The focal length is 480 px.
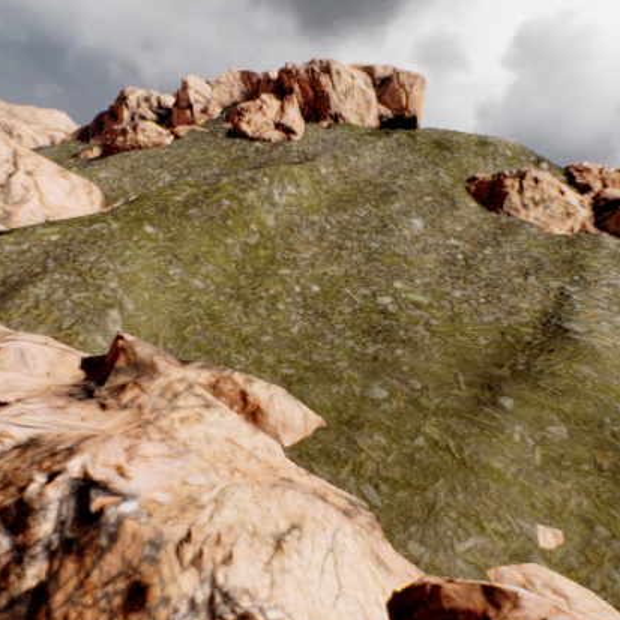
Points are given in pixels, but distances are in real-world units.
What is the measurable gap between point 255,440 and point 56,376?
1052cm

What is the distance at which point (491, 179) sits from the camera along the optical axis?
211ft

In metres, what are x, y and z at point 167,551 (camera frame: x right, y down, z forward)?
(-2.85, 4.81, 9.25)

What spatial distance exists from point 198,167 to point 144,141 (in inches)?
469

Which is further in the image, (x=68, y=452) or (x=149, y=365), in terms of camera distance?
(x=149, y=365)

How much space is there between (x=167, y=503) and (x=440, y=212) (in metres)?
52.4

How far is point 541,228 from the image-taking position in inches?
2197

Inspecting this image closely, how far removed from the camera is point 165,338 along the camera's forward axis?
2939cm

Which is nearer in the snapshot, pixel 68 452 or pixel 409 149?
pixel 68 452

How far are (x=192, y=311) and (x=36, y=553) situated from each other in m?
23.8

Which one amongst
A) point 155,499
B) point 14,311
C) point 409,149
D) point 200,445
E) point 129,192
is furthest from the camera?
point 409,149

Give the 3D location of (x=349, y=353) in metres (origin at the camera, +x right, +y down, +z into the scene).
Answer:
(2.41, 2.82, 30.85)

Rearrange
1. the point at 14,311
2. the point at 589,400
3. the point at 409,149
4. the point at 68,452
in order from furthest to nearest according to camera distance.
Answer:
the point at 409,149
the point at 14,311
the point at 589,400
the point at 68,452

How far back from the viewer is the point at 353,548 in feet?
40.7

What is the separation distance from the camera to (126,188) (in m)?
62.4

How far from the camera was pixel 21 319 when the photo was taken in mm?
27047

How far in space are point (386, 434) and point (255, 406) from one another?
20.7ft

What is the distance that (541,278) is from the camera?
42.3m

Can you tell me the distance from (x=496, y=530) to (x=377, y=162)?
6100 centimetres

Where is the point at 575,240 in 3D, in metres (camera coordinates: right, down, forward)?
(27.61, -7.14, 52.07)

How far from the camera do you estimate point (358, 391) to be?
87.6ft

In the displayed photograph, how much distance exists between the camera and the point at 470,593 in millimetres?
10980
